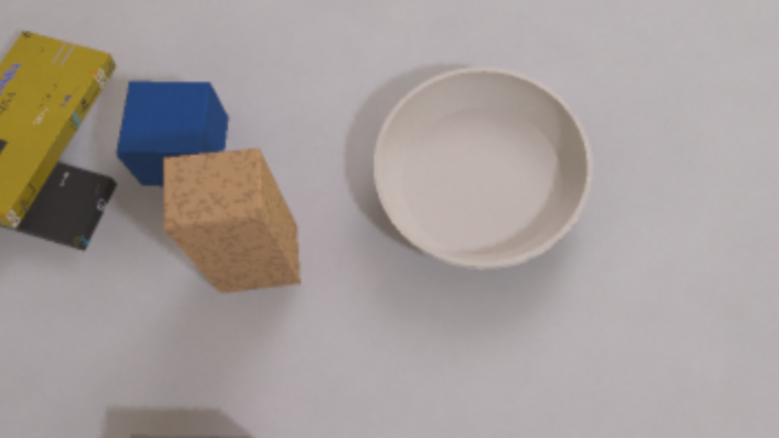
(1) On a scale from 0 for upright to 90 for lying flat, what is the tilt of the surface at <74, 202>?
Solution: 90 deg
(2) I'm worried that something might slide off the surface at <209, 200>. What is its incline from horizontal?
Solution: 0 deg
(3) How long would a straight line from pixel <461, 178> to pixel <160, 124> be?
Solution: 12.7 cm
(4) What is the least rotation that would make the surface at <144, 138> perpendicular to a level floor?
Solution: 90 deg
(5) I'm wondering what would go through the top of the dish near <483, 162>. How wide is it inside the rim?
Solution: 8.7 cm
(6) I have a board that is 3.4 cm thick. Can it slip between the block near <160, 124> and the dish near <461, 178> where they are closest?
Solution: yep
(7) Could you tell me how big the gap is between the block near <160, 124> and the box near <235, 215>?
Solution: 2.2 cm
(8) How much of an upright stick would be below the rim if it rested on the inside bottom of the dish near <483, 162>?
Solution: 1.7 cm
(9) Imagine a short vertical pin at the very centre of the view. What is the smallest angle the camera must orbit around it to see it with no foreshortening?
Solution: 69 deg
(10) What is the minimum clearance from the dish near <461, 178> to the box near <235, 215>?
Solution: 3.7 cm
